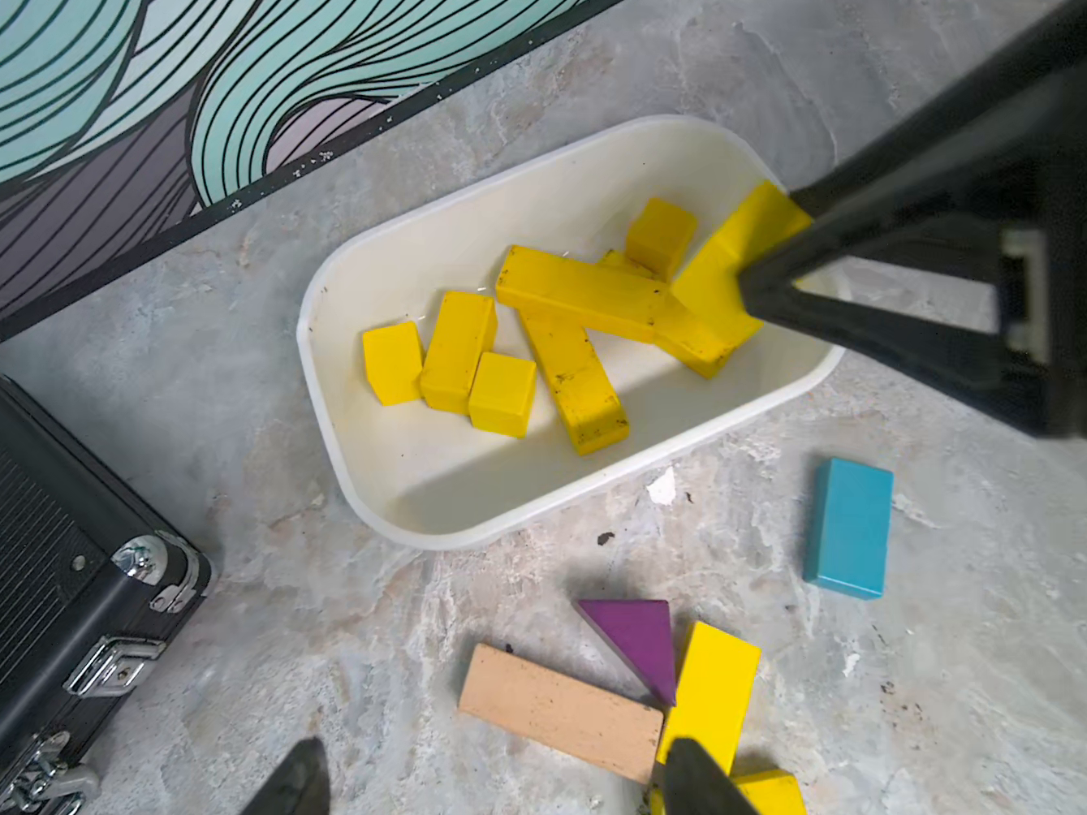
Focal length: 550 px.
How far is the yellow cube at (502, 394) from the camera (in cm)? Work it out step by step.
Actual span ≈ 3.2 cm
Endpoints: (472, 387), (532, 401)
Span in pixels = √((532 - 472)² + (401 - 387)²) = 62 px
Depth = focal length × actual span / span in pixels = 550 × 3.2 / 62 = 28.4 cm
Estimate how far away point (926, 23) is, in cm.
38.0
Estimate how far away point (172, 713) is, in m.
0.280
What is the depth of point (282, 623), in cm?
28.9
